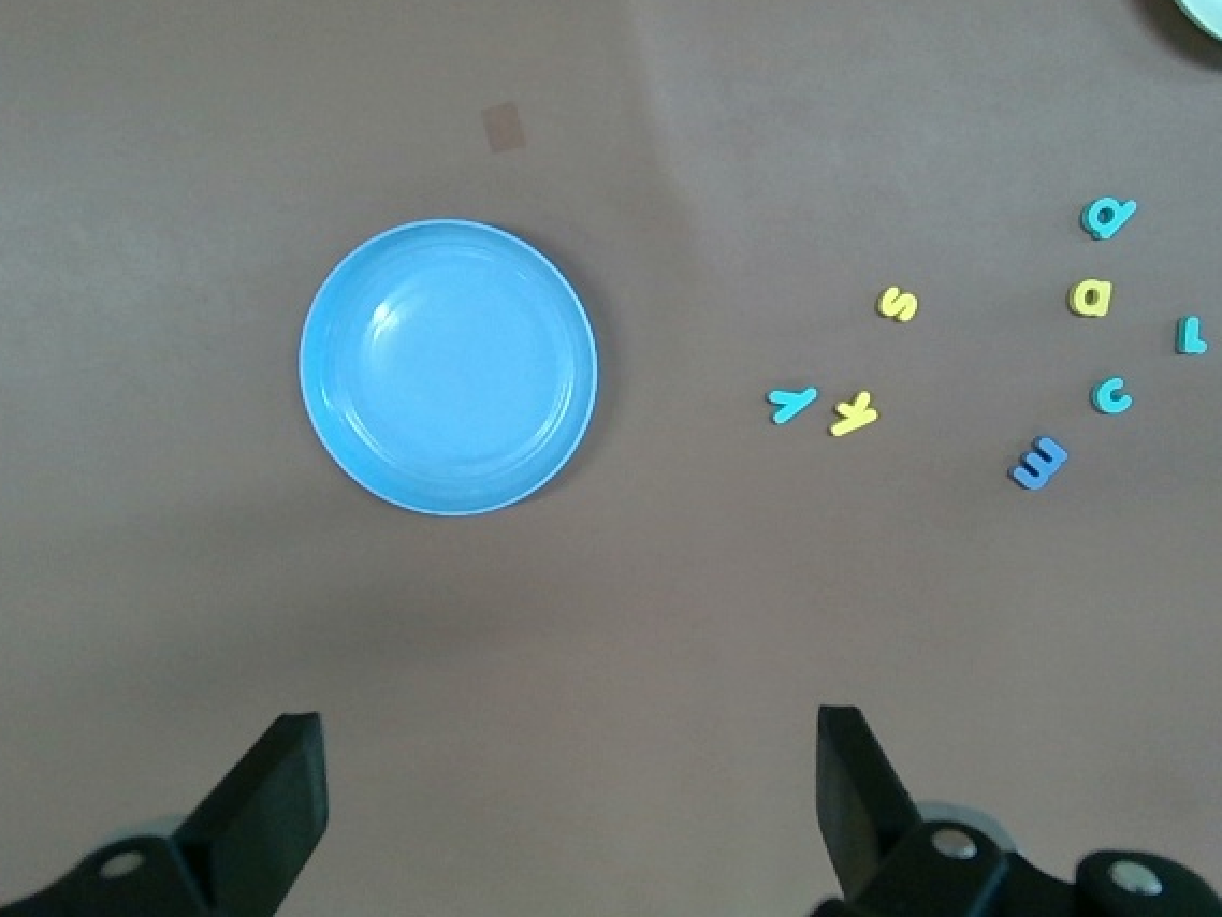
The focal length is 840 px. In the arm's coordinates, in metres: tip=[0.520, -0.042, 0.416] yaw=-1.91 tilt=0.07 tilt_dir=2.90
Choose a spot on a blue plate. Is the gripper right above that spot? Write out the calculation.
Blue plate: at (445, 342)
Spot straight below the gripper: (609, 406)
Offset right in the picture ≈ -0.111 m
Offset up in the picture ≈ 0.047 m
Picture right, in the arm's axes = (cos(yaw), sin(yaw)) = (cos(-1.91), sin(-1.91)) = (-0.333, -0.943)
Picture up, in the arm's axes = (-sin(yaw), cos(yaw)) = (0.943, -0.333)
Move = offset right · picture right + offset up · picture up = -0.111 · (-0.333, -0.943) + 0.047 · (0.943, -0.333) = (0.081, 0.089) m
Goal = tip + move = (0.520, -0.042) + (0.081, 0.089) = (0.601, 0.047) m
Distance to move = √(0.081² + 0.089²) = 0.120 m
Lined up (within 0.02 m)? 0.120 ≥ 0.02, so no
